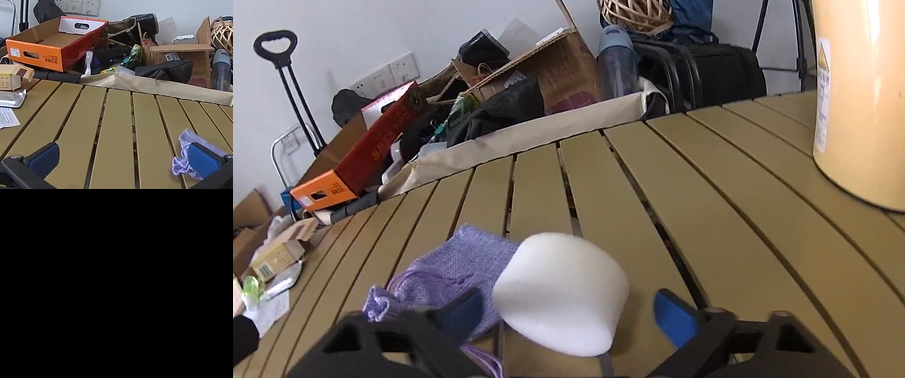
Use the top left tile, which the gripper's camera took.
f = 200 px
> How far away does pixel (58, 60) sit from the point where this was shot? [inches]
The depth is 20.6 in.
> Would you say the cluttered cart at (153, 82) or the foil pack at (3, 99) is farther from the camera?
I'd go with the cluttered cart.
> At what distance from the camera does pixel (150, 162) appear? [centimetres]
27.1 cm from the camera.
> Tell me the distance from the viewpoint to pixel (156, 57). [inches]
26.1 in or so.
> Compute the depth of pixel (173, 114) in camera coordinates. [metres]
It's roughly 0.420 m from the lens.
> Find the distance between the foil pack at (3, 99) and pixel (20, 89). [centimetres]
Straight line: 8.4 cm.
